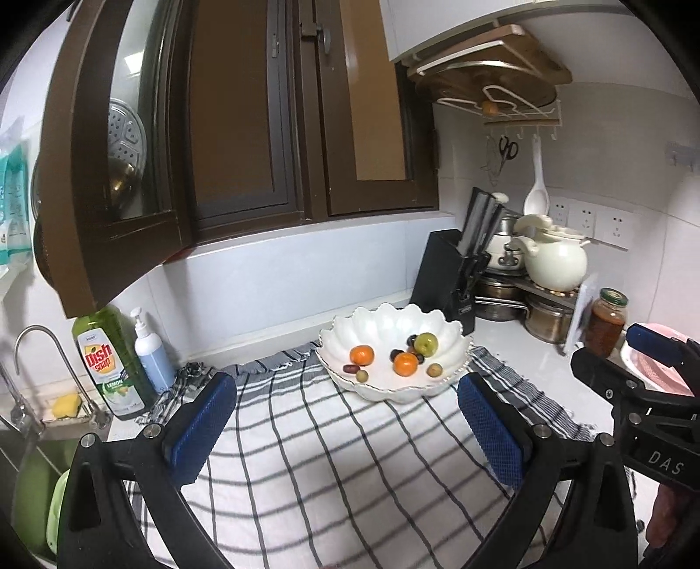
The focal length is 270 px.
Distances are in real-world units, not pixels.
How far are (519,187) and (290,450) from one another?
2.488 feet

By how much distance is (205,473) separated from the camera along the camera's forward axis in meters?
0.29

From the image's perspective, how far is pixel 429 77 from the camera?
422mm

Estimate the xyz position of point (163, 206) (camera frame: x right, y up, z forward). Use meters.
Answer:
(-0.313, 0.157, 0.364)

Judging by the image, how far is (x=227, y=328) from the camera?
1.727ft

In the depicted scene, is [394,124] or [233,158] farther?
[394,124]

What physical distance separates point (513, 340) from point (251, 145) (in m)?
0.78

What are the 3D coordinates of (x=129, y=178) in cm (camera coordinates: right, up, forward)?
(-37.1, 20.4, 31.3)

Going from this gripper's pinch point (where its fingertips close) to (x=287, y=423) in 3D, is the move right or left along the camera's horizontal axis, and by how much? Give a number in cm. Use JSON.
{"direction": "left", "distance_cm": 9.6}

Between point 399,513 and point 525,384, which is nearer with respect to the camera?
point 399,513

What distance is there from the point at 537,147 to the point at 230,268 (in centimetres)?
73.6

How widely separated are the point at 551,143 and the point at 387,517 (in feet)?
2.86

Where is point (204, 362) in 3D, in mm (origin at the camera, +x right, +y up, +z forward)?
(-304, -137, 506)

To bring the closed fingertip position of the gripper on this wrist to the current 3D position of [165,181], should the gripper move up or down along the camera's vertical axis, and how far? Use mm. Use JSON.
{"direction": "up", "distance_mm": 234}

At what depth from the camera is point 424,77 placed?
429 millimetres

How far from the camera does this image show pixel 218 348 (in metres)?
0.53

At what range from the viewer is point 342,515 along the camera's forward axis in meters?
0.24

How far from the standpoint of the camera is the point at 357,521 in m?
0.23

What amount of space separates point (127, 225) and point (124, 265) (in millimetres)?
52

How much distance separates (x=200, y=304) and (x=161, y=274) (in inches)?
4.05

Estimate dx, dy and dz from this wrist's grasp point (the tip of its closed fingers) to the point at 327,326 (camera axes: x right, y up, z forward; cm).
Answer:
(-4.5, -3.1, 48.4)

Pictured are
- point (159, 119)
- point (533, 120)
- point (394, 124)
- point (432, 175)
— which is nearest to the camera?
point (159, 119)

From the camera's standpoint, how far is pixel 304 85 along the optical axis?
474 mm

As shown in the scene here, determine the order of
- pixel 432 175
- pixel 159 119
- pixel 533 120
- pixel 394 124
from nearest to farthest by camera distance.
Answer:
pixel 159 119, pixel 533 120, pixel 394 124, pixel 432 175

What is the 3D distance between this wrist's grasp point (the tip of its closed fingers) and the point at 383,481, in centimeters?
25.7

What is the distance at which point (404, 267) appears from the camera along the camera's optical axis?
684 millimetres

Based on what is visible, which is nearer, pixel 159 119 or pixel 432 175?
pixel 159 119
